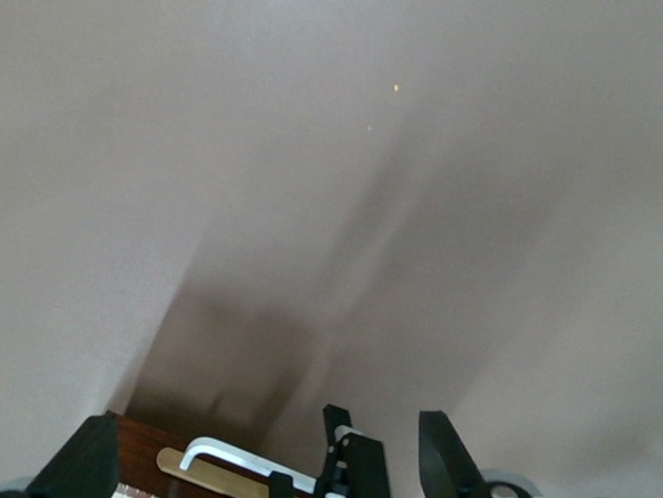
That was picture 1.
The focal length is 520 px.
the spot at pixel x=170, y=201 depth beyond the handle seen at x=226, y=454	7 cm.
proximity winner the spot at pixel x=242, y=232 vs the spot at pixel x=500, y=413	The spot at pixel x=242, y=232.
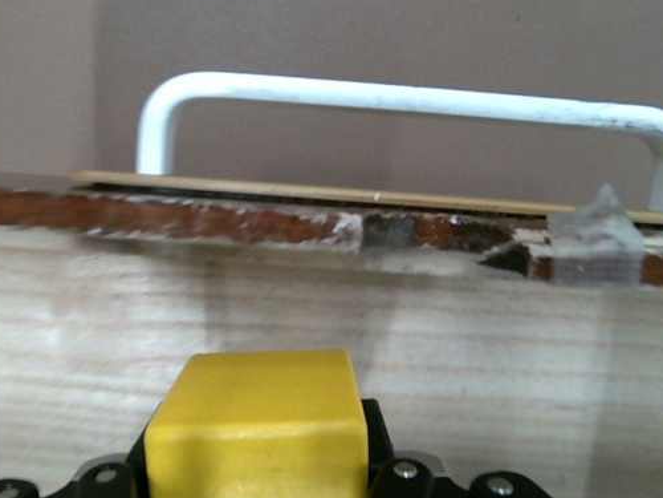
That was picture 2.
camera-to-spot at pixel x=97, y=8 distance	26 cm.
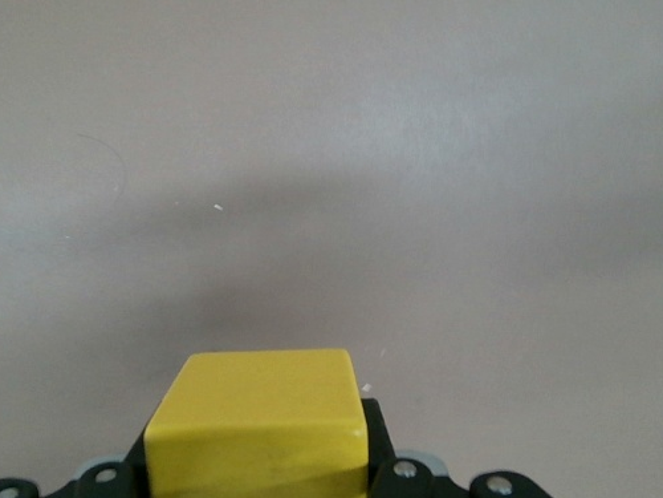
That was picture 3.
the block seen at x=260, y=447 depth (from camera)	12 cm.
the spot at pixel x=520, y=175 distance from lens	36 cm.
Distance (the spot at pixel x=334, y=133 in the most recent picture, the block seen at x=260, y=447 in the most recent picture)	27 cm.
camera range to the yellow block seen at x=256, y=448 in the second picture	12 cm.
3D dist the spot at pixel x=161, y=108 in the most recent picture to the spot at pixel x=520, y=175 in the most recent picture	26 cm.
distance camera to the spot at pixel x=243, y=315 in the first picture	57 cm.
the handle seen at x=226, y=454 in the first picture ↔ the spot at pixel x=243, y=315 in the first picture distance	16 cm.
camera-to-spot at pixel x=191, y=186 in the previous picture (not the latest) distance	13 cm.
